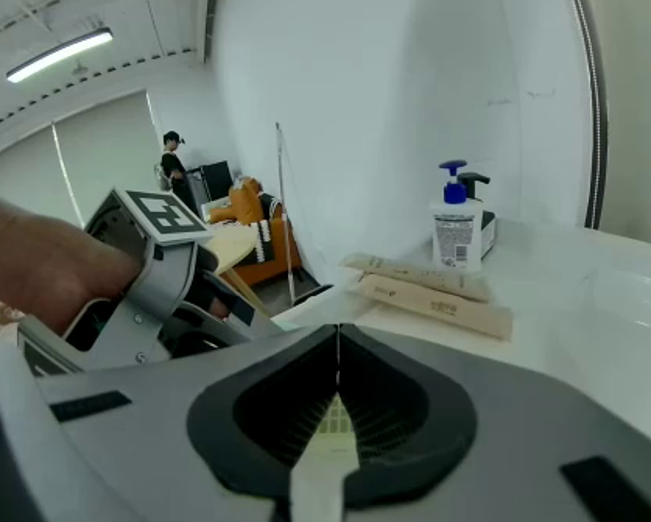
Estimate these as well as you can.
[request] Depth estimate for pixel column 349, row 295, please.
[reply] Around 33.2 centimeters.
[request] Depth estimate for pixel column 525, row 190, please.
[reply] Around 28.2 centimeters.
[request] Depth estimate for pixel column 341, row 139, please.
[reply] Around 67.5 centimeters.
[request] Depth estimate for pixel column 399, row 33, please.
[reply] Around 32.4 centimeters.
